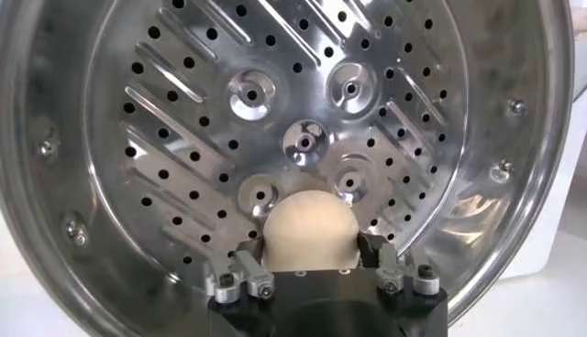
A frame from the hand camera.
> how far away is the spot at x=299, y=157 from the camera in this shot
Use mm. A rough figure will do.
It's roughly 224mm from the lens.
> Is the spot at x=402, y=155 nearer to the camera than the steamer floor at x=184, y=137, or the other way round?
The steamer floor at x=184, y=137.
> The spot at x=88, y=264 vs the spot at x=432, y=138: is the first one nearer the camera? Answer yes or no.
yes
